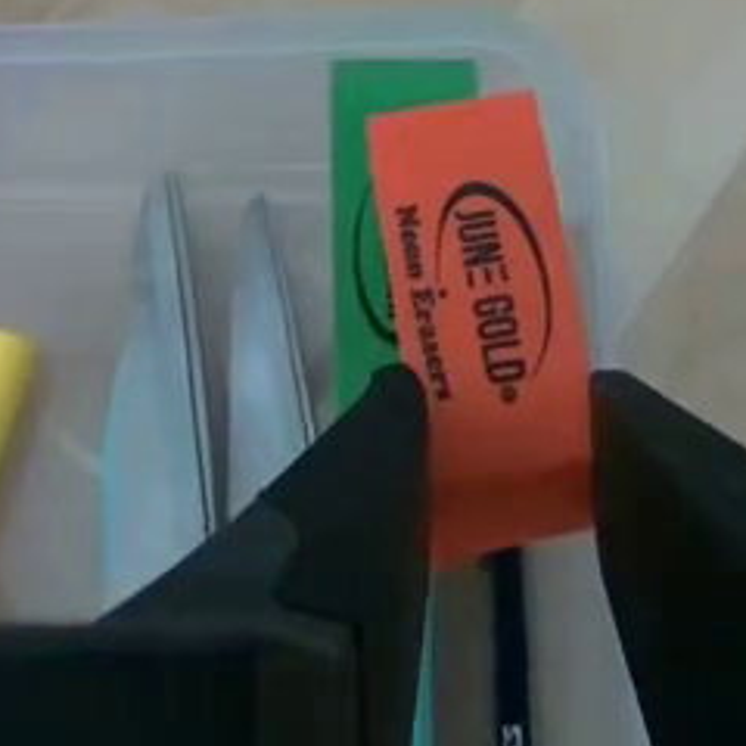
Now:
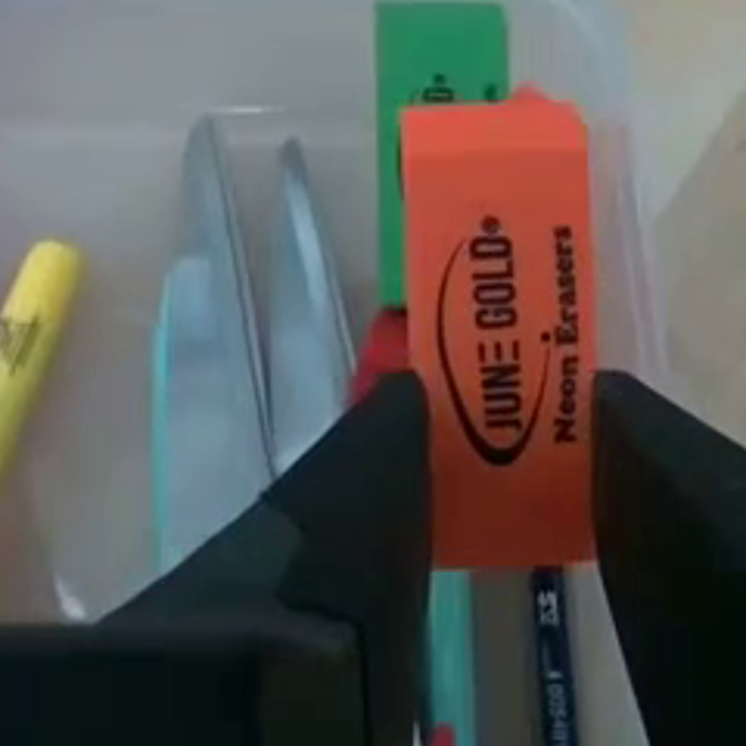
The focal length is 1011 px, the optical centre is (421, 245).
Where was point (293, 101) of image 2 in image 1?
[261, 153]
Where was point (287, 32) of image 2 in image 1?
[244, 89]
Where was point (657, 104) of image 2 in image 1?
[668, 137]
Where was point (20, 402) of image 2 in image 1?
out of view
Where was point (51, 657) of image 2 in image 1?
on the gripper
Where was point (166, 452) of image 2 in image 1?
[117, 568]
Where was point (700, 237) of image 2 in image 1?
[710, 298]
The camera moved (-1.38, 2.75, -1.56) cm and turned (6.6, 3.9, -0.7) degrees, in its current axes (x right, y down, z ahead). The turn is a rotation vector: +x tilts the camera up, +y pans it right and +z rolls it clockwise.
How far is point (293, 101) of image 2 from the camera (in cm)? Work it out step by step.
Same point in image 1: (261, 153)
Lens distortion: small
With the camera's turn undone = (261, 153) rotated by (-6.6, -3.9, 0.7) degrees = (191, 267)
Shift in y = 267 − 101 = 166 px
Pixels from centre = 267 − 245 = 22 px
Depth = (focal length × move down − pixels from centre × move ahead) ÷ shift = (1011 × 2.75 − 22 × (-1.56)) ÷ 166 = (2780.25 − (-34.32)) ÷ 166 = 2814.57 ÷ 166 = 17.0 cm
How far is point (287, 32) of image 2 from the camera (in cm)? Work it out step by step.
Same point in image 1: (244, 89)
Lens distortion: small
With the camera's turn undone = (244, 89) rotated by (-6.6, -3.9, 0.7) degrees = (176, 203)
Shift in y = 203 − 32 = 171 px
Pixels from centre = 203 − 245 = -42 px
Depth = (focal length × move down − pixels from centre × move ahead) ÷ shift = (1011 × 2.75 − (-42) × (-1.56)) ÷ 171 = (2780.25 − 65.52) ÷ 171 = 2714.73 ÷ 171 = 15.9 cm
